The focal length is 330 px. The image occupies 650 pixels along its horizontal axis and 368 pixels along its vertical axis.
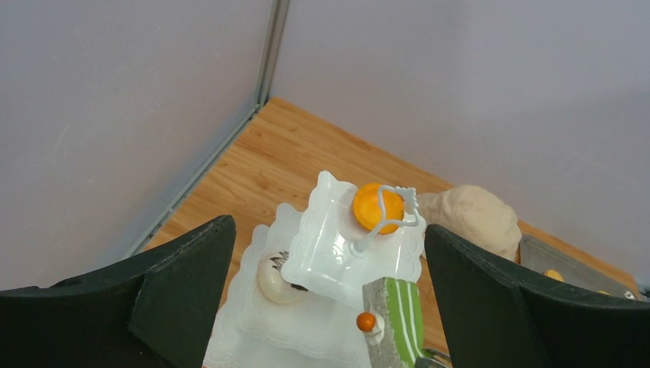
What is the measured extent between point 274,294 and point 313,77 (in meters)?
0.557

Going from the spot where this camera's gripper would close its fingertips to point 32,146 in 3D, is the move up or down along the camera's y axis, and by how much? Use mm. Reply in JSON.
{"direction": "up", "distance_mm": 57}

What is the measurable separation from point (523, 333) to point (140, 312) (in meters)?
0.087

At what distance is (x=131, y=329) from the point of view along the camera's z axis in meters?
0.073

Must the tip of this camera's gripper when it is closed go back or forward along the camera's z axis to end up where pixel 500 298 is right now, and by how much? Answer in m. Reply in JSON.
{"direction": "back", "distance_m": 0.067}

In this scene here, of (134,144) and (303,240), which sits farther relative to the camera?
(134,144)

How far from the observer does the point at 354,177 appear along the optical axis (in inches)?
31.02

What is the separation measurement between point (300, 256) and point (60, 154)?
0.891 ft

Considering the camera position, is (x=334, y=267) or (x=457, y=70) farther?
(x=457, y=70)

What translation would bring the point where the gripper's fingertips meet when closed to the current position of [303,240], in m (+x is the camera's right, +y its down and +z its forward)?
(-0.027, 0.036, 0.195)

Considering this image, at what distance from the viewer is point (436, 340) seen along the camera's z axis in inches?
24.02

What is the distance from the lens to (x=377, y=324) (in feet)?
0.744

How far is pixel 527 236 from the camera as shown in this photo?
33.38 inches

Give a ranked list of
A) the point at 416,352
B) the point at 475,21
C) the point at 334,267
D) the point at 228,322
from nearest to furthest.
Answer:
the point at 416,352 < the point at 334,267 < the point at 228,322 < the point at 475,21

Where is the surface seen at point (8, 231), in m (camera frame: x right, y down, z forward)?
(-0.318, 0.043, 0.323)

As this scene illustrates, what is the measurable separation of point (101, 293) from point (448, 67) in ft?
2.393

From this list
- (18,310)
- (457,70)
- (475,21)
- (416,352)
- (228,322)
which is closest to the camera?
(18,310)

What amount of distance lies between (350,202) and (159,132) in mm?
319

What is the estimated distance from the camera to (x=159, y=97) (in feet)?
1.512

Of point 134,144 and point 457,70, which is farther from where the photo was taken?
point 457,70

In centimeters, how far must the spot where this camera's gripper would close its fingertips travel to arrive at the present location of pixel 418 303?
13.3

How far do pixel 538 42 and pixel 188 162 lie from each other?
0.695 meters

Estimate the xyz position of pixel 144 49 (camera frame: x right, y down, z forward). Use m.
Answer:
(-0.220, -0.163, 0.386)

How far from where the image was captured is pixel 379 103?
0.787 m

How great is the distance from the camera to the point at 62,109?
12.48 inches

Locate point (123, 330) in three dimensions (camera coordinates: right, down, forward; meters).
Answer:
(-0.045, 0.031, 0.070)

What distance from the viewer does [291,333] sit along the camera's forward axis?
40.4 cm
